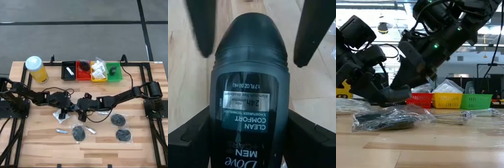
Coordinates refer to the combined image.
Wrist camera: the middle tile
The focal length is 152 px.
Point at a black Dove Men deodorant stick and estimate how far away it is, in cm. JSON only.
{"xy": [250, 88], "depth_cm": 7.5}
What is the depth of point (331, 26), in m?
0.180
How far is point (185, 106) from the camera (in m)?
0.137
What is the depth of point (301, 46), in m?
0.081
